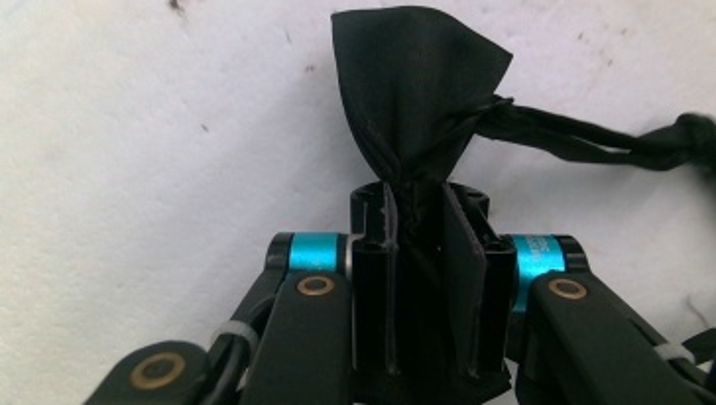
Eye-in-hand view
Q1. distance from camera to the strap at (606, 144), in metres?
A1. 0.106

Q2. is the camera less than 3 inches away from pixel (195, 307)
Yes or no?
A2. No

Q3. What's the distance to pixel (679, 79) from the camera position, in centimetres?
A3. 12.7

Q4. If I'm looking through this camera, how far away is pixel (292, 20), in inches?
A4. 5.3

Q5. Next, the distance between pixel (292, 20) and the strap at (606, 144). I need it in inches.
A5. 3.9

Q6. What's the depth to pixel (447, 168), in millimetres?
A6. 96

